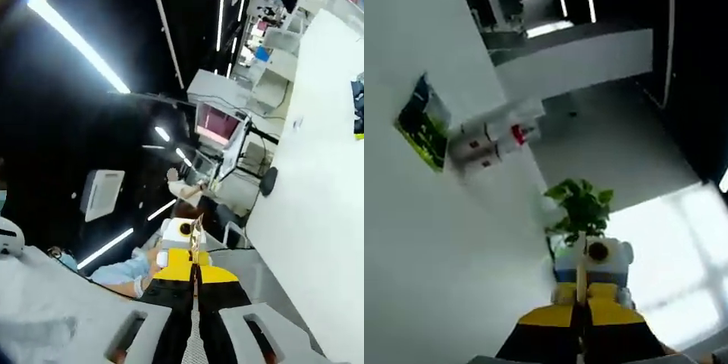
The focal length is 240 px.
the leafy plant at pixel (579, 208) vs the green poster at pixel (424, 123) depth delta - 80.2 centimeters
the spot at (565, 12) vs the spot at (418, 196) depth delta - 433.2 centimeters
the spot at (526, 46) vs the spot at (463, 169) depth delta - 227.0 centimeters
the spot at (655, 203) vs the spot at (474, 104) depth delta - 186.4 centimeters
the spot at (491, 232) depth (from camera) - 48.5 centimeters
